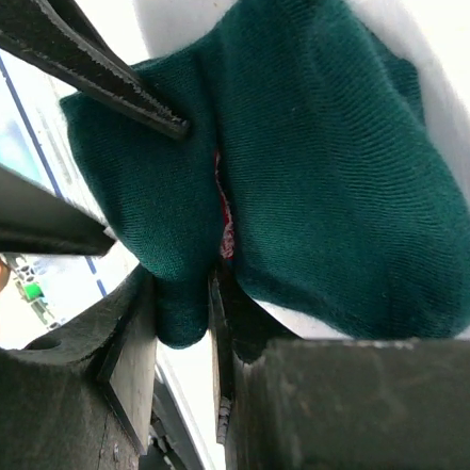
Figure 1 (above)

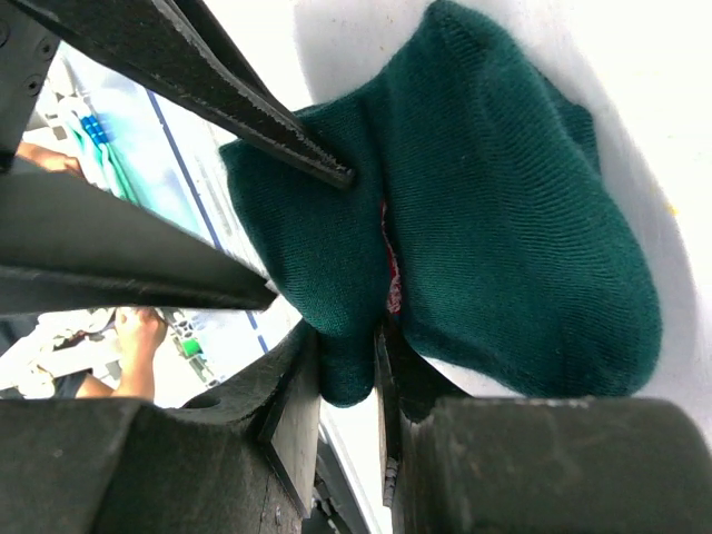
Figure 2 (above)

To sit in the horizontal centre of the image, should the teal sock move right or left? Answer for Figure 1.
Left.
